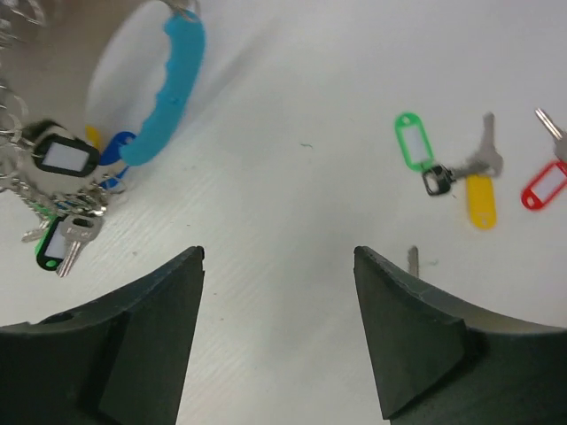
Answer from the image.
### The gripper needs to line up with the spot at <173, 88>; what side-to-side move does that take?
3.0 inches left

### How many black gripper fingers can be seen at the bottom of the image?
Two

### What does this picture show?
Two black gripper fingers reach over a pale surface, with a cluster of keys and colourful tags on the left and more keys and tags scattered on the right.

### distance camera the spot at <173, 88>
9.8 inches

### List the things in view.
Keys, colourful key tags, a curved blue strip, metal rings, black gripper fingers, a pale surface

